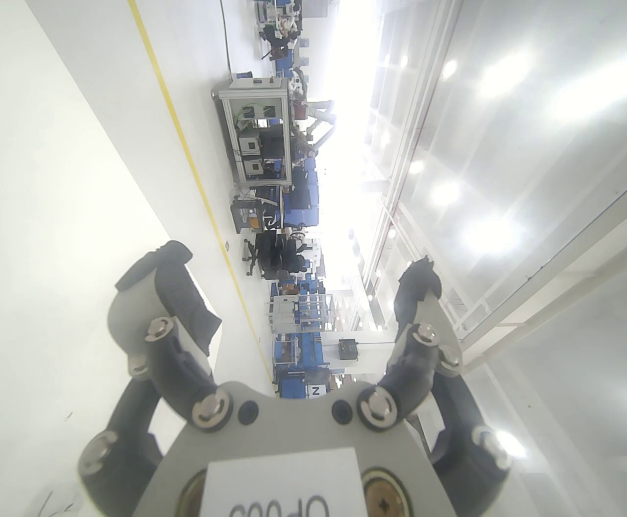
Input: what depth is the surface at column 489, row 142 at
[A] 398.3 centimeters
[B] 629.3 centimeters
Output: [A] 398.3 centimeters
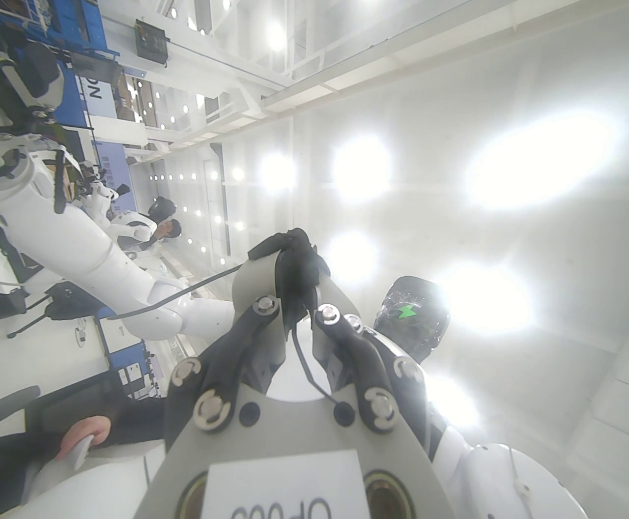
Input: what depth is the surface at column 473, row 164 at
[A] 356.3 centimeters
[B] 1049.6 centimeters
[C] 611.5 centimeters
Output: [A] 356.3 centimeters
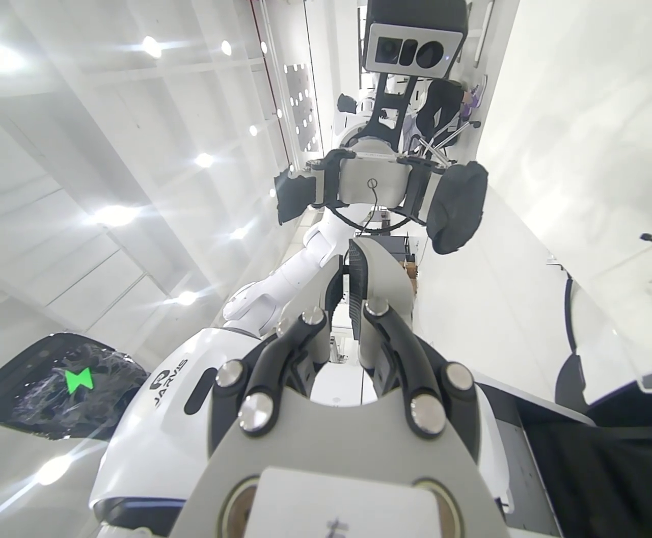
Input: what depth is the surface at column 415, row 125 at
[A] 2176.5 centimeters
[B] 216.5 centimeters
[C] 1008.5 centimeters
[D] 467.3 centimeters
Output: [B] 216.5 centimeters
